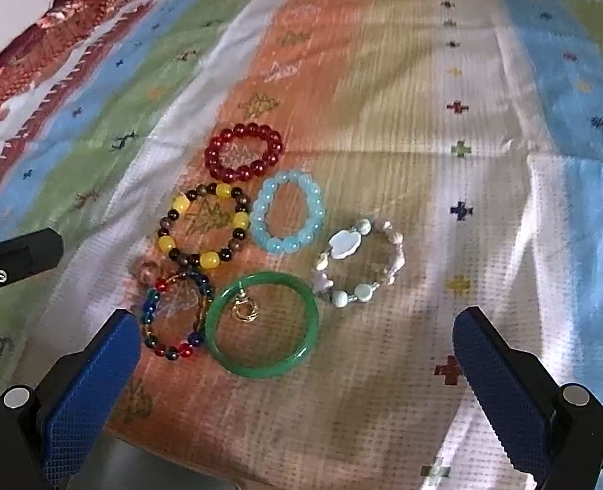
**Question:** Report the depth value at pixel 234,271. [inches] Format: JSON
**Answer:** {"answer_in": 10.8}

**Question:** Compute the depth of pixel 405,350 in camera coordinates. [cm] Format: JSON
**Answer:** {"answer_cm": 21.8}

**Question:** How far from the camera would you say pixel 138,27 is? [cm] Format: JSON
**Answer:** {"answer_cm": 56.3}

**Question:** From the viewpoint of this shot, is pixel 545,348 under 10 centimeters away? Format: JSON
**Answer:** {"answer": false}

